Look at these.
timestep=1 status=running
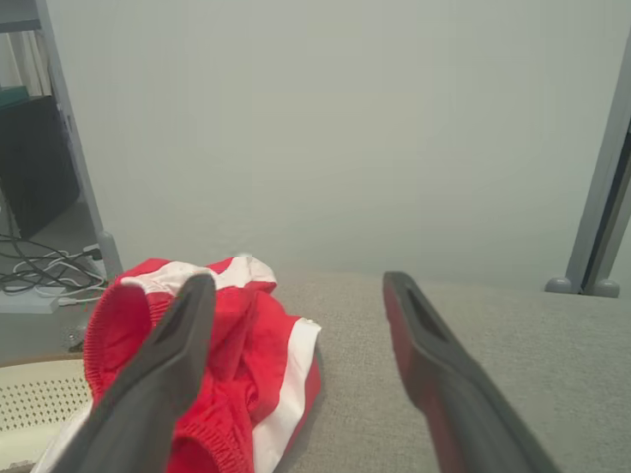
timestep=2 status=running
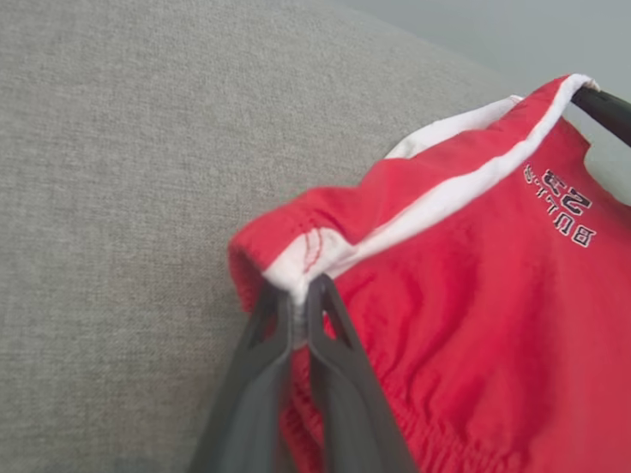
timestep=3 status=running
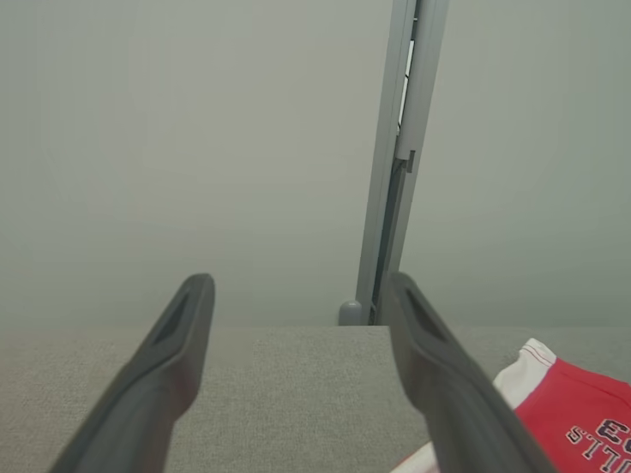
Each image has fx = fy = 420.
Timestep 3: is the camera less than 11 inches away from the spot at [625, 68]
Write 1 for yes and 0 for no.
0
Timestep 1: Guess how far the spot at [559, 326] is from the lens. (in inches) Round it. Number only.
16
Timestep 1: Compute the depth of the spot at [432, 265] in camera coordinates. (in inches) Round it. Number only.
31
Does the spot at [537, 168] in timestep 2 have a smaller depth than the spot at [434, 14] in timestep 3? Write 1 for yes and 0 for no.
1
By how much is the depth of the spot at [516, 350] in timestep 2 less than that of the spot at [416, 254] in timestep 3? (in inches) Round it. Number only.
21
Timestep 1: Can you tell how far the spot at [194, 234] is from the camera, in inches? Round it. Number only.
36
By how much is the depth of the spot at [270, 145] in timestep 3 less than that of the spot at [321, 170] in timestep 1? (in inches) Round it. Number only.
6
